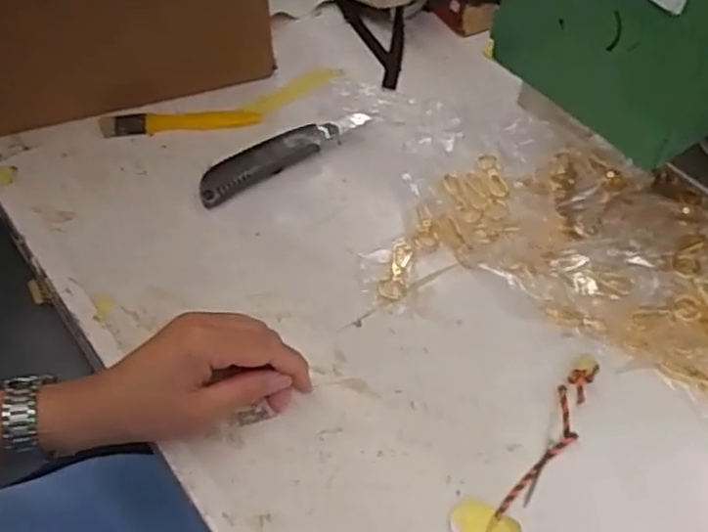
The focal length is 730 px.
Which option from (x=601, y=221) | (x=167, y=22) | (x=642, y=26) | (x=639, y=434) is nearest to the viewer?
(x=642, y=26)

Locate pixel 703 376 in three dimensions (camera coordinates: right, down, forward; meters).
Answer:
(0.271, 0.085, 0.569)

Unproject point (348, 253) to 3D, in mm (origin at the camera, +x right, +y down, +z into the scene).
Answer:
(-5, -11, 635)

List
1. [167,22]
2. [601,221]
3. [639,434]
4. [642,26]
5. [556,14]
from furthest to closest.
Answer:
[167,22] → [601,221] → [639,434] → [556,14] → [642,26]

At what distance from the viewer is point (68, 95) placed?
74.3 centimetres

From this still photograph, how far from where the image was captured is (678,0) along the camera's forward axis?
40.8 cm

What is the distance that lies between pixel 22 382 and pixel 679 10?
18.98 inches

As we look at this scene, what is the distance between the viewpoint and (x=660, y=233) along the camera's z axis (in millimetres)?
629

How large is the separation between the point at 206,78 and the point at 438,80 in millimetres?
239

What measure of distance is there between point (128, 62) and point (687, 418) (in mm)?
593

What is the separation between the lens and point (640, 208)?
64.3 cm

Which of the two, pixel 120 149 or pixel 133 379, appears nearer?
pixel 133 379

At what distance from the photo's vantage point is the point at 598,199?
63.8 cm

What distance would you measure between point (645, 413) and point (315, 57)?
0.494 meters

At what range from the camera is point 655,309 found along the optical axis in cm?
58.8

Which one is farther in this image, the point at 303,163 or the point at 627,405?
the point at 303,163

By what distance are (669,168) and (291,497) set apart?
1.451 feet

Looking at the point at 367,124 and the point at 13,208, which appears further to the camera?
the point at 367,124

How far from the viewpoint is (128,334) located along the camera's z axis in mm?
585

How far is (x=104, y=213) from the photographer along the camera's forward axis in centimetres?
66.1

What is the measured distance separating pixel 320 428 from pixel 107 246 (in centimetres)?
25.0

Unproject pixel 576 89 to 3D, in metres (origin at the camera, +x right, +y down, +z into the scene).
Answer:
(0.152, -0.120, 0.500)

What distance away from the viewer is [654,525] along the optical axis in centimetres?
50.5
